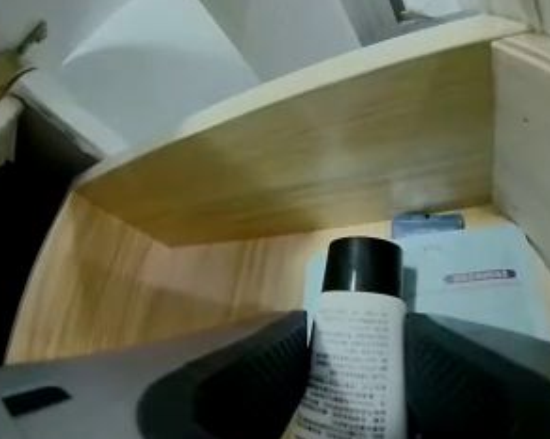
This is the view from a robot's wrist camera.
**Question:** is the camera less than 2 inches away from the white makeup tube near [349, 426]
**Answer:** nope

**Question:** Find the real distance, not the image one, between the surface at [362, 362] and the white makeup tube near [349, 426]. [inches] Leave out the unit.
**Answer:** 0.9

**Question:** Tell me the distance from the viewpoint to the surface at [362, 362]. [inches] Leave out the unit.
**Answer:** 3.6

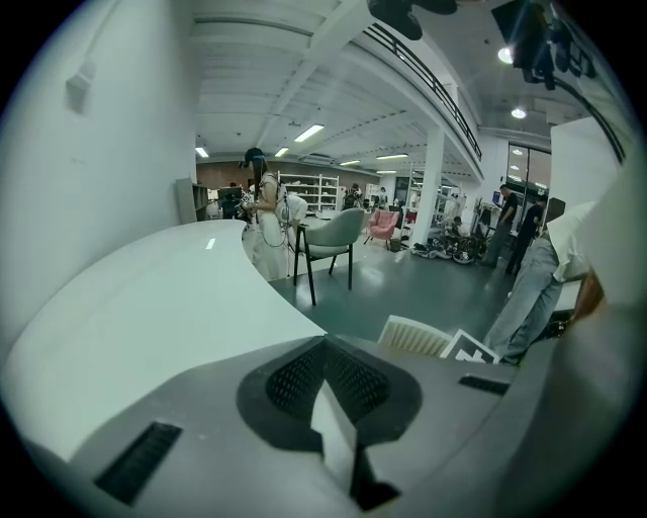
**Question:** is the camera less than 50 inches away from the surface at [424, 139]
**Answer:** nope

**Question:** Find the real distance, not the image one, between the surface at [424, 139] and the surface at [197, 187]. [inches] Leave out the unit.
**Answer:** 188.0

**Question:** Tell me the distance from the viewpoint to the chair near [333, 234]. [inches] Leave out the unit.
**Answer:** 40.7

